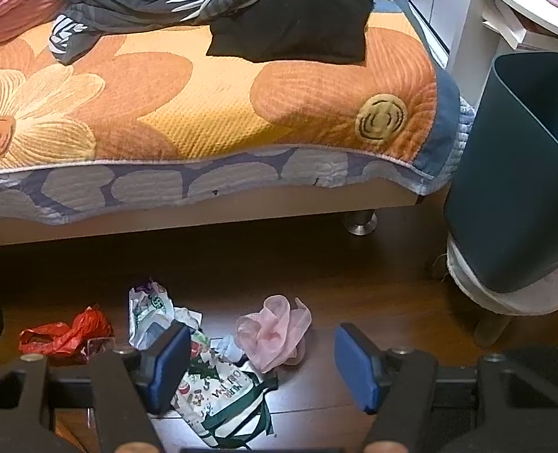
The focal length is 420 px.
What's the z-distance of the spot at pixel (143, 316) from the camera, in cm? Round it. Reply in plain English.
Around 72 cm.

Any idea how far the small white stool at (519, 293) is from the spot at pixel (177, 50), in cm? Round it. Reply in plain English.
Somewhere around 64 cm.

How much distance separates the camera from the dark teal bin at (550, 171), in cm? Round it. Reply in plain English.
The camera is 39 cm from the dark teal bin at (550, 171).

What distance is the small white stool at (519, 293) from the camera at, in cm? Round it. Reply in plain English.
The small white stool at (519, 293) sits about 59 cm away.

